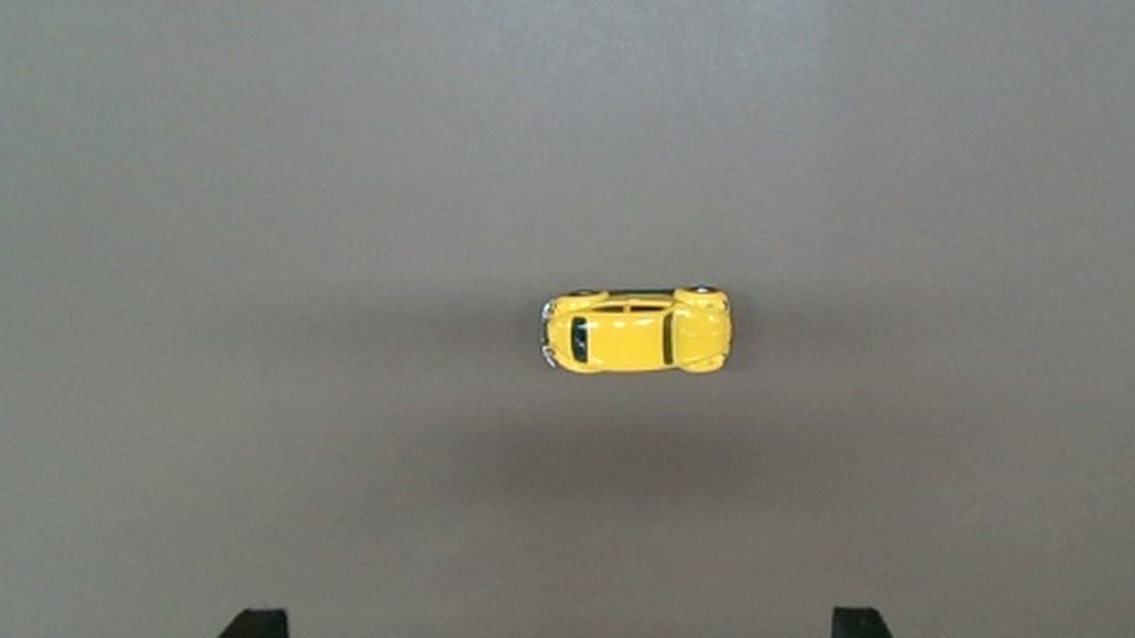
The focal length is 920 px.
Measure the small yellow car at column 636, row 335 for me, longest side.

10.7 centimeters.

Not the length, the width: how wide is the small yellow car at column 636, row 335?

4.6 centimeters.

